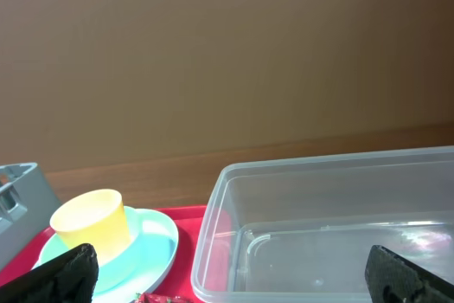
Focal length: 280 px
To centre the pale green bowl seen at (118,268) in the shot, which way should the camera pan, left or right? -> left
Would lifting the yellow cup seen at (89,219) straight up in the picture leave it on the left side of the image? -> yes
